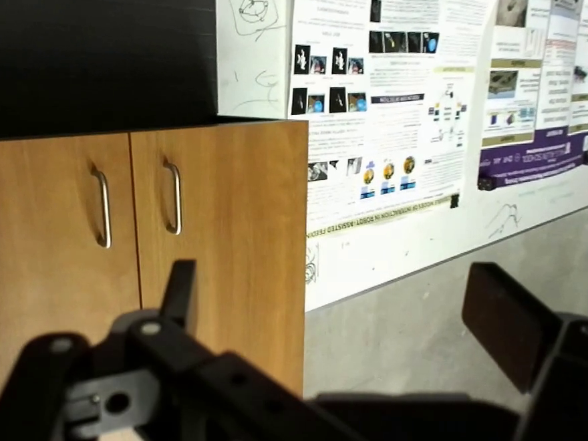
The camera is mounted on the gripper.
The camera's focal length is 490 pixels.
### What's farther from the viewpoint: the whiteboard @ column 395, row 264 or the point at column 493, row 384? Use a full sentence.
Of the whiteboard @ column 395, row 264 and the point at column 493, row 384, the one with the larger depth is the point at column 493, row 384.

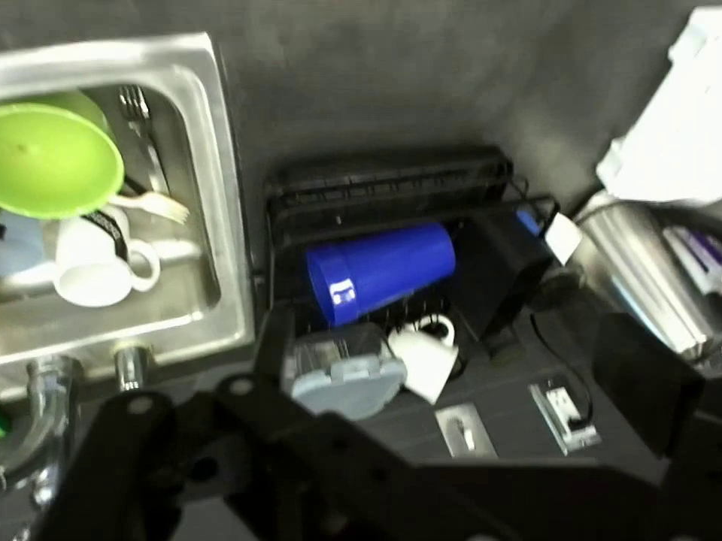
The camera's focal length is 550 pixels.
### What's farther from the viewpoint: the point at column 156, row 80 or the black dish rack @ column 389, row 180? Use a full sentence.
Of the point at column 156, row 80 and the black dish rack @ column 389, row 180, the one with the larger depth is the black dish rack @ column 389, row 180.

